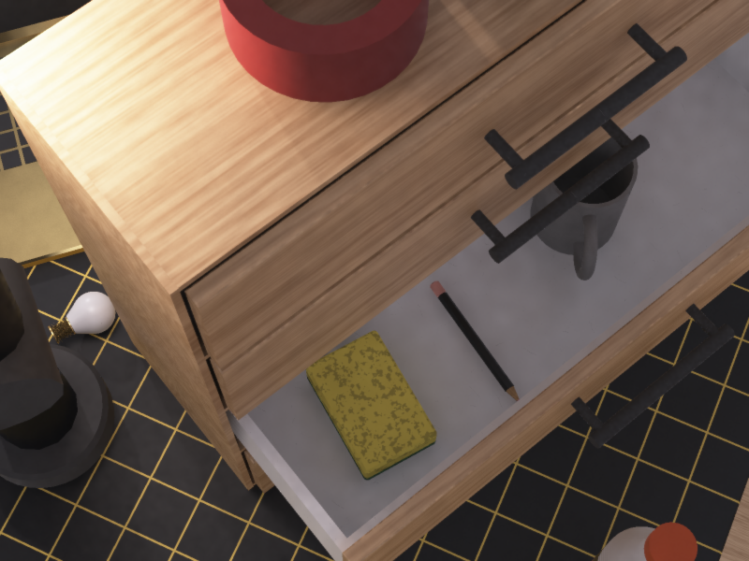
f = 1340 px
In the comparison between the spot at <552, 418> and the bulb at <86, 316>, the closer to the camera is the spot at <552, 418>.
Between the spot at <686, 146> and the spot at <100, 258>, the one that comes first in depth is the spot at <100, 258>.
The scene depth at the pencil at <474, 339> is 98.9 cm.
The spot at <182, 411> has a depth from the camera of 109.9 cm.
The distance between the lens and the spot at <253, 35> is 65.6 cm.
distance from the pencil at <474, 339> to the sponge at <371, 405> is roughly 9.5 cm
In the real scene, the spot at <182, 411> and the bulb at <86, 316> are separated by 11.0 cm, point to point.
